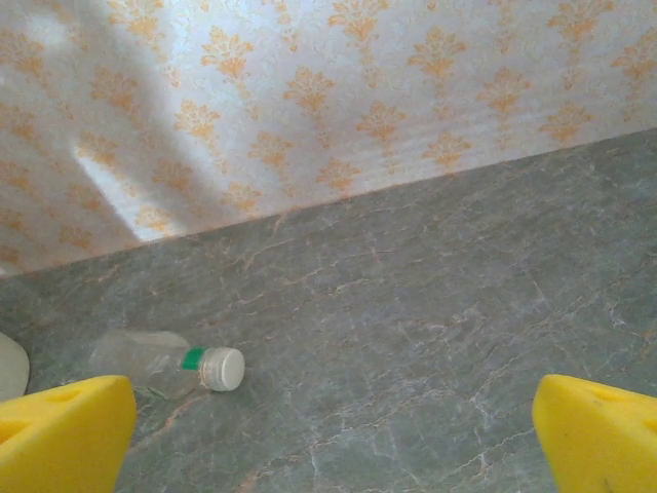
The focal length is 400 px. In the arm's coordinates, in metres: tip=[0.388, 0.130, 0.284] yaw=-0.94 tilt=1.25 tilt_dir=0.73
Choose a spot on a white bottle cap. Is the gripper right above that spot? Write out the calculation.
White bottle cap: pixel (222, 365)
Going straight down, the gripper lands: below the picture
Error right in the picture ≈ -0.175 m
Error up in the picture ≈ 0.143 m
Picture right, in the arm's axes = (cos(yaw), sin(yaw)) = (cos(-0.94), sin(-0.94)) = (0.590, -0.808)
Picture up, in the arm's axes = (-sin(yaw), cos(yaw)) = (0.808, 0.590)
Move = error right × picture right + error up × picture up = -0.175 × (0.590, -0.808) + 0.143 × (0.808, 0.590) = (0.012, 0.226) m
Goal = tip + move = (0.388, 0.130) + (0.012, 0.226) = (0.400, 0.356) m
Distance to move = √(0.012² + 0.226²) = 0.226 m
Lined up (within 0.02 m)? 0.226 ≥ 0.02, so no
